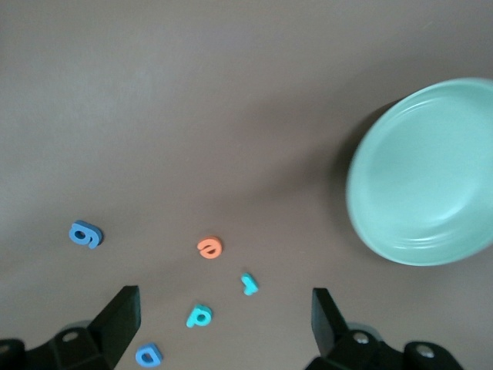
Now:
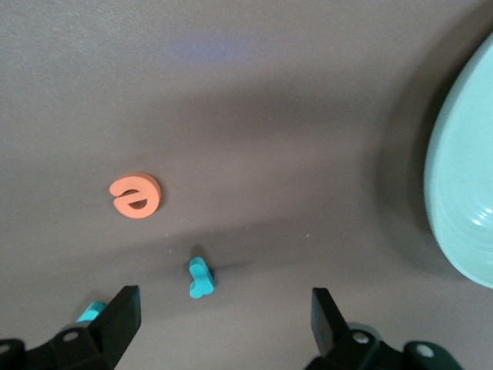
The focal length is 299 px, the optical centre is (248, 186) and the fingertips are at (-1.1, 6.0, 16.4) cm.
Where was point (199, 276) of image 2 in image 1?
[247, 283]
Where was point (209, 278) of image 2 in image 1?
[254, 283]
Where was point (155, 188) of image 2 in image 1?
[218, 243]
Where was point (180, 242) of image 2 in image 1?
[235, 266]
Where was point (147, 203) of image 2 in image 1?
[216, 250]
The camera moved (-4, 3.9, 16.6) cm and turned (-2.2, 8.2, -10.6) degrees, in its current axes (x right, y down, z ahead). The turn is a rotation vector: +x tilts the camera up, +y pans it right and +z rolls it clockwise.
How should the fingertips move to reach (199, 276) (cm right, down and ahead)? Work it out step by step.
In image 1: (247, 283)
Lens distortion: small, but the parallax is too slight for a reliable depth
Estimated depth ≈ 18.9 cm
Right of the camera = (x - centre x) * depth / focal length = (199 - 248) * 18.9 / 299 = -3.1 cm
Down from the camera = (y - centre y) * depth / focal length = (276 - 186) * 18.9 / 299 = 5.7 cm
From the fingertips = (right, down, depth) - fingertips = (-3.1, 5.7, 18.9) - (-1.1, 6.0, 16.4) = (-2.0, -0.3, 2.5) cm
Would the fingertips close on that exact spot? no
